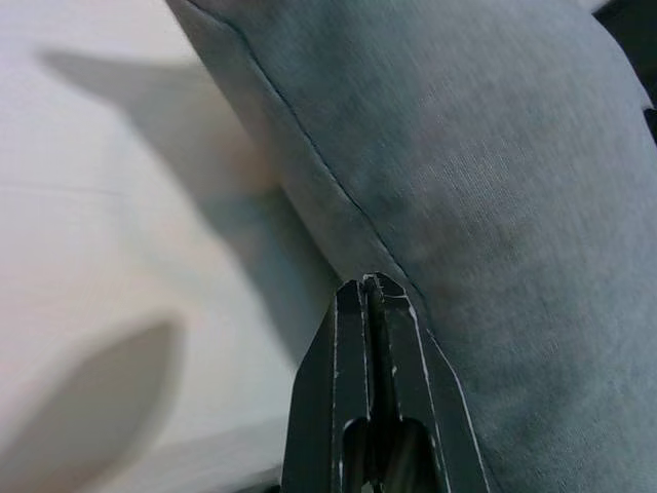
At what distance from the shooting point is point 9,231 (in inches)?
5.62

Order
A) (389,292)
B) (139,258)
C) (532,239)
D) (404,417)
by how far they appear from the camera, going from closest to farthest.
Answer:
(404,417) → (389,292) → (532,239) → (139,258)

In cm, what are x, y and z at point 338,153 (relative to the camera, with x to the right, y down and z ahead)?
(0.2, -3.1, 14.1)

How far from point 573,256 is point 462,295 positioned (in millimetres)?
35

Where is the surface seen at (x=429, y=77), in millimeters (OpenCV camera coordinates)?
(29, -50, 123)

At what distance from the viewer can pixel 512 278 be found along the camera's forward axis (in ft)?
0.419

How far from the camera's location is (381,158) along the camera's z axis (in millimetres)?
131

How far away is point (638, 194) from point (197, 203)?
16.8 cm

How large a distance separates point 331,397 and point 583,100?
12.7cm

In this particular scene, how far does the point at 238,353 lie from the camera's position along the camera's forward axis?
168 mm

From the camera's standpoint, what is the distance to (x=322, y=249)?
0.559 ft

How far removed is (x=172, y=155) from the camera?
0.619 ft

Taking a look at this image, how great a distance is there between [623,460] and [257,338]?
0.447ft

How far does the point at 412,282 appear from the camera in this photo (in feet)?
0.466

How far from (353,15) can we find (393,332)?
0.095 m

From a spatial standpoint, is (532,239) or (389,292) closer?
(389,292)

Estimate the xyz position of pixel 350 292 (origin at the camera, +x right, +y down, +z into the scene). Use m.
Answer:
(0.004, 0.010, 0.093)

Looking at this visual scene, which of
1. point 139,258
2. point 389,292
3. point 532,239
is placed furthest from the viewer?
point 139,258

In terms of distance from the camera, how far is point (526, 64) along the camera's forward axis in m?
0.128

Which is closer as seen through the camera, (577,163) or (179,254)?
(577,163)

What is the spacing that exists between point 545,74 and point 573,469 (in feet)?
0.422

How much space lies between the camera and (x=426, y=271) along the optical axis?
137 millimetres

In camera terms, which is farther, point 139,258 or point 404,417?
point 139,258
